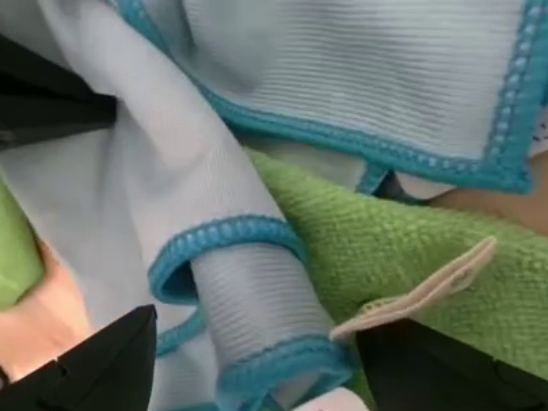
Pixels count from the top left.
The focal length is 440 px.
For alignment with the stitched blue hem located at (497, 171), what lateral step should the arm take (centimetres)? No need to be exact. Format: JSON Count right as positive.
=> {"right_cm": 5}
left or right for the green towel located at (547, 312)
Format: JSON
=> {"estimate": "right"}
Up-down offset from the TCP line to the stitched blue hem located at (497, 171), per the wrist camera (centimetres)? No need to be exact. Format: JSON Use signs: + is down.
=> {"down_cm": -4}
To aim at the green towel located at (547, 312), must I shift up or down in what my camera sees? Format: JSON
=> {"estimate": "up"}
